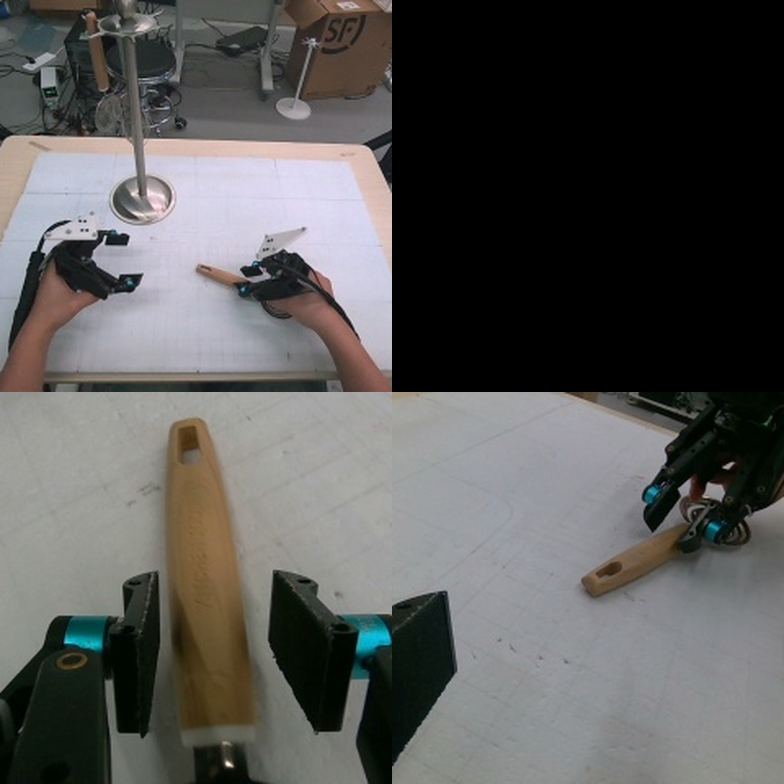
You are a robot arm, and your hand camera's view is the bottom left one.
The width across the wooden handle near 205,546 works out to 1.8 cm.
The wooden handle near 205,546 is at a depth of 10.0 cm.
